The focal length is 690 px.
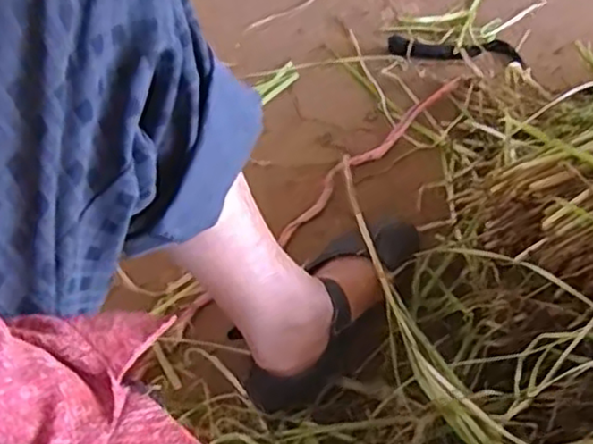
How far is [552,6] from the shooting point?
2.929 feet

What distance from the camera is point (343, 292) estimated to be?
1.991 feet

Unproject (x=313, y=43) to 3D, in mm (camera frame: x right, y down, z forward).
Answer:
(22, -226, 868)

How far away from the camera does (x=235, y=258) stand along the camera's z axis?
51.5 centimetres

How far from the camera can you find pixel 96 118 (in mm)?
376

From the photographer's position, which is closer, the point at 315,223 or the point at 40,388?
the point at 40,388

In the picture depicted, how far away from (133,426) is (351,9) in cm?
71.7

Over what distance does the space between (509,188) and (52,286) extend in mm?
387

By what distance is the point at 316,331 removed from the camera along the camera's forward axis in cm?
58.6

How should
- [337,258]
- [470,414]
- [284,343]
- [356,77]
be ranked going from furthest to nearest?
[356,77] → [337,258] → [284,343] → [470,414]

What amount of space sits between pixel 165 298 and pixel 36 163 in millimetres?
360

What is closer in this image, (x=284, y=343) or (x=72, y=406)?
(x=72, y=406)

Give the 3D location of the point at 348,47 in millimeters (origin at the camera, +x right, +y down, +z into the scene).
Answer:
(66, -220, 861)

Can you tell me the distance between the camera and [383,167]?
0.773 metres

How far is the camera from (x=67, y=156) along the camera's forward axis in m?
0.368

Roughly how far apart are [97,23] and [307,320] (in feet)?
0.979

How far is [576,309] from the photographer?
0.539 metres

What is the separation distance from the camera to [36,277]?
1.154ft

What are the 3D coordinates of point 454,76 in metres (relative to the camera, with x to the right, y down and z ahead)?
(0.192, -0.177, 0.815)

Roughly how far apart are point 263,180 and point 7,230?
1.412 ft

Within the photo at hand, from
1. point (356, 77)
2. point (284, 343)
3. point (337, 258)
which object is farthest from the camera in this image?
point (356, 77)

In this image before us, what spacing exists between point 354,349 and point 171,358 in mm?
171

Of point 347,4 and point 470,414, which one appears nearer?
point 470,414
